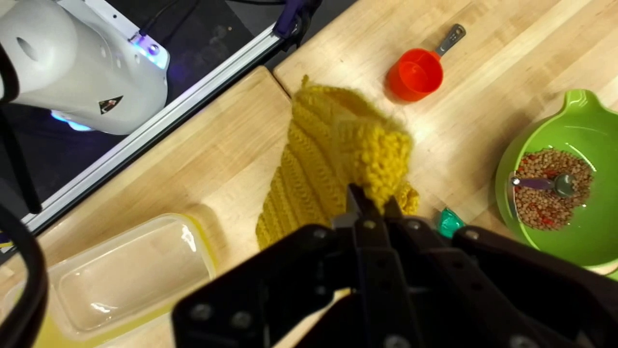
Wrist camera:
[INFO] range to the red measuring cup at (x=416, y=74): 48.9 centimeters
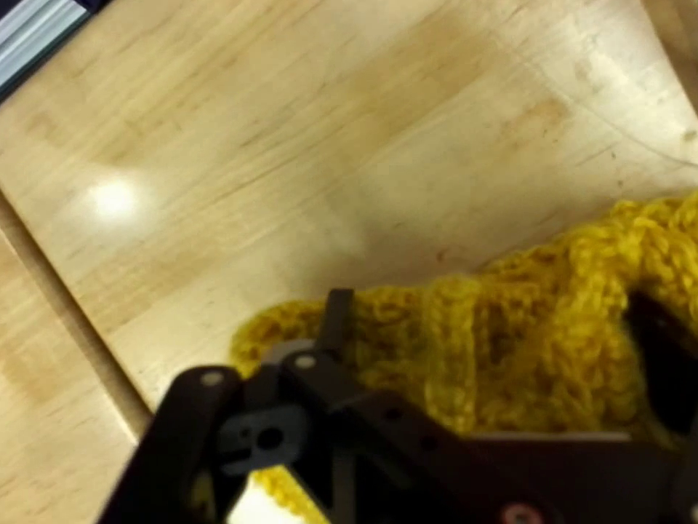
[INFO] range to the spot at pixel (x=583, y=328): 14.1 centimeters
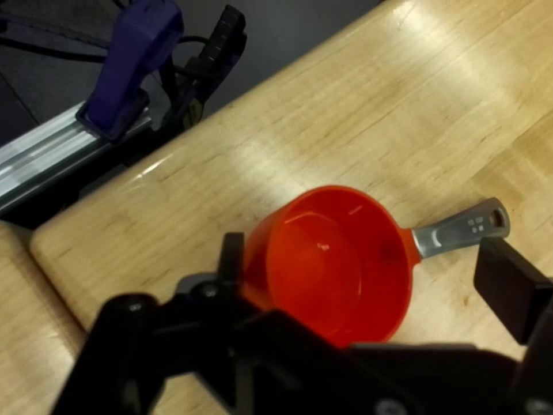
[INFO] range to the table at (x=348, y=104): 20.7 centimeters
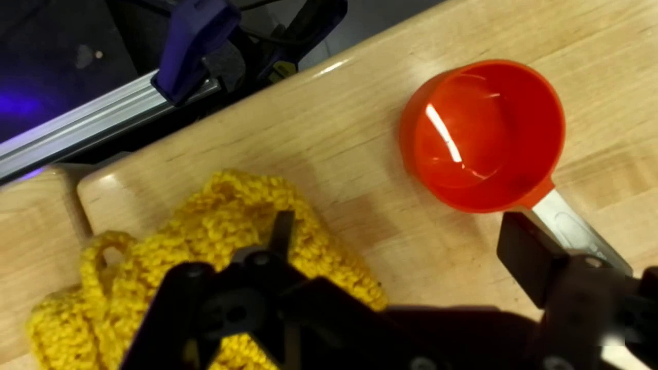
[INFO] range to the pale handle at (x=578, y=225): 18.1 centimeters
